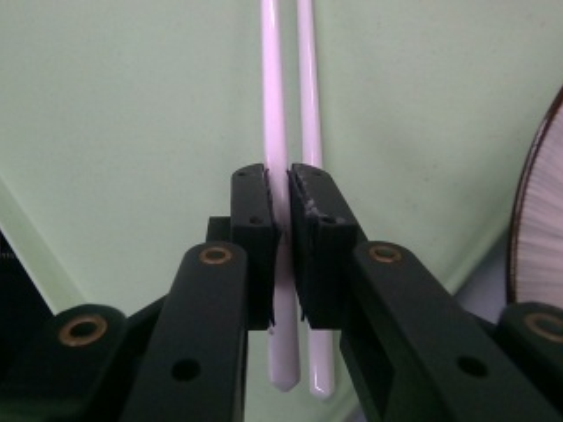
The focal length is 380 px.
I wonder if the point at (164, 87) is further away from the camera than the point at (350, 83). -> Yes
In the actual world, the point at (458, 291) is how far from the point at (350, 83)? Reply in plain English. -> Straight line: 7.7 cm.
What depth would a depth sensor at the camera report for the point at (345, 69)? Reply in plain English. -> That's 13.8 cm.
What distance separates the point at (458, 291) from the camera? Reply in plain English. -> About 11.4 cm from the camera.
